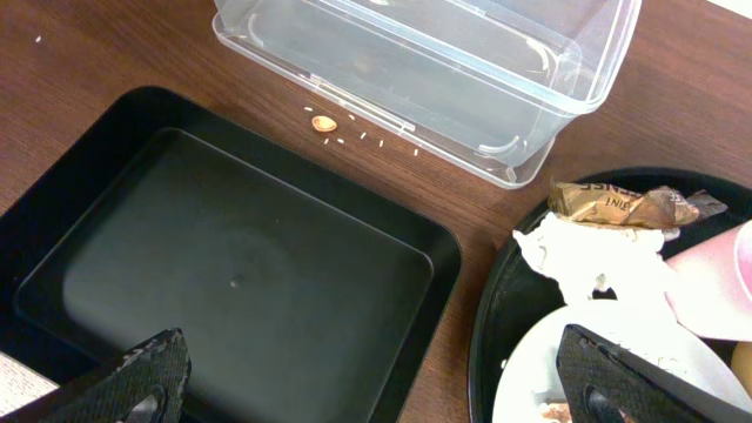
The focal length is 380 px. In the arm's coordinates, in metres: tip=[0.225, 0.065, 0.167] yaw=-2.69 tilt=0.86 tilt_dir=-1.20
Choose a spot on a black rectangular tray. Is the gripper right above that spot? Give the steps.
Black rectangular tray: at (183, 229)
Where the gripper would land: (350, 363)
Gap right in the image ~ -0.126 m
Gap up in the image ~ 0.091 m
Image right, in the arm's axes = (cos(yaw), sin(yaw)) = (cos(-2.69), sin(-2.69)) = (-0.900, -0.436)
Image up, in the arm's axes = (-sin(yaw), cos(yaw)) = (0.436, -0.900)
Move = gap right * image right + gap up * image up = -0.126 * (-0.900, -0.436) + 0.091 * (0.436, -0.900) = (0.153, -0.027) m
New position = tip + move = (0.225, 0.065) + (0.153, -0.027) = (0.378, 0.038) m
Distance to move = sqrt(0.153**2 + (-0.027)**2) = 0.155 m
Lined up (within 0.02 m)? 0.155 >= 0.02, so no
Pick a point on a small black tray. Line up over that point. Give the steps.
Small black tray: at (521, 297)
Where the gripper would land: (350, 363)
Gap right in the image ~ 0.125 m
Gap up in the image ~ 0.046 m
Image right, in the arm's axes = (cos(yaw), sin(yaw)) = (cos(-2.69), sin(-2.69)) = (-0.900, -0.436)
Image up, in the arm's axes = (-sin(yaw), cos(yaw)) = (0.436, -0.900)
Move = gap right * image right + gap up * image up = 0.125 * (-0.900, -0.436) + 0.046 * (0.436, -0.900) = (-0.092, -0.096) m
New position = tip + move = (0.225, 0.065) + (-0.092, -0.096) = (0.133, -0.031) m
Distance to move = sqrt((-0.092)**2 + (-0.096)**2) = 0.133 m
Lined up before the move (within 0.02 m)? 0.133 >= 0.02, so no
